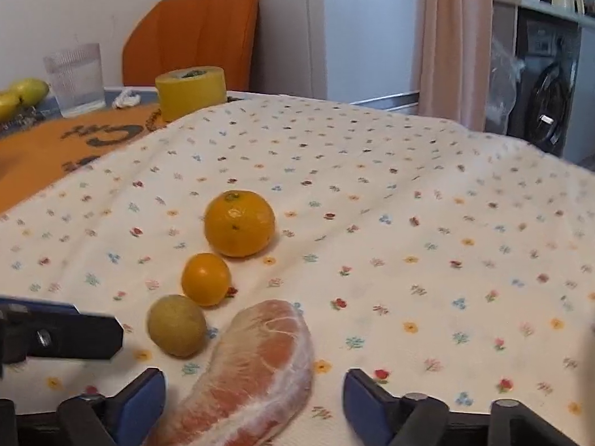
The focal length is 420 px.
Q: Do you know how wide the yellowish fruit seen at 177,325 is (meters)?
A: 0.026
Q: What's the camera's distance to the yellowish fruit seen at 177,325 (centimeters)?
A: 17.6
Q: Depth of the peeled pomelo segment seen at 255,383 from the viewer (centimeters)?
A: 14.9
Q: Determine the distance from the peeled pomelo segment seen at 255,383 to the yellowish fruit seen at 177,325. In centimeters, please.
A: 4.6
